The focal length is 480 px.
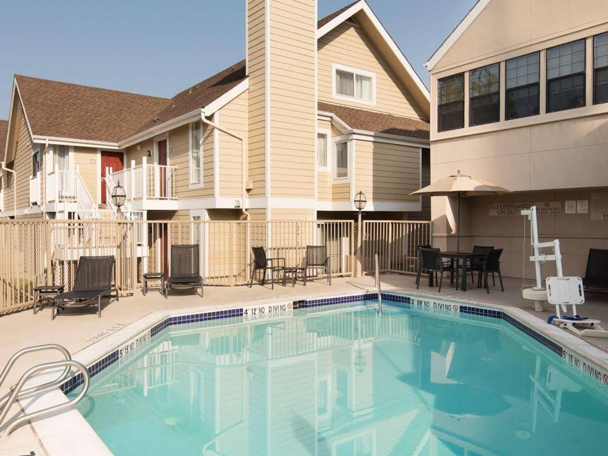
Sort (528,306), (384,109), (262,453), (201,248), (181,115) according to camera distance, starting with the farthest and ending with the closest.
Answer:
(384,109)
(181,115)
(201,248)
(528,306)
(262,453)

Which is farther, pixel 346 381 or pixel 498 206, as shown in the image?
pixel 498 206

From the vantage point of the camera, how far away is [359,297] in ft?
37.5

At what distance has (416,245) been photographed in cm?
1482

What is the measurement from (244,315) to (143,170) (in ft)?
23.5

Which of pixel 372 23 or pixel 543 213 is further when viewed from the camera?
pixel 372 23

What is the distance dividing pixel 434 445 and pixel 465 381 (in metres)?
1.98

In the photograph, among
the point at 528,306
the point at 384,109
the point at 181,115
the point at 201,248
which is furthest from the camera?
the point at 384,109

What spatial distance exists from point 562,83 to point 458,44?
3115 mm

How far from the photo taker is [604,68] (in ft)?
35.4

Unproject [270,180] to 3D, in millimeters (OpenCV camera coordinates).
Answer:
(-997, -1374, 13742)

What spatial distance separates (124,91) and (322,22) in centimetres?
1093

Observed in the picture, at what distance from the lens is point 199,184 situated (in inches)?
561

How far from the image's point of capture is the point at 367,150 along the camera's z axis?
1585cm

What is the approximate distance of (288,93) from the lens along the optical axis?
14.3m

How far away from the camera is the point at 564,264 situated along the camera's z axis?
40.6ft

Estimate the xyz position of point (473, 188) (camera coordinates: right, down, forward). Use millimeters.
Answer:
(3860, -909, 11208)

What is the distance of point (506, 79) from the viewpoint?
40.9ft

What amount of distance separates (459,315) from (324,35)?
36.3 feet

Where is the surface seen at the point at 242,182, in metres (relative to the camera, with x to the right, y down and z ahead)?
(-1.88, -1.35, 14.15)

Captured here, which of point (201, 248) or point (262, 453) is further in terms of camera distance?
point (201, 248)

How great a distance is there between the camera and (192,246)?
11165 millimetres

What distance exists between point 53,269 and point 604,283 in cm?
1132
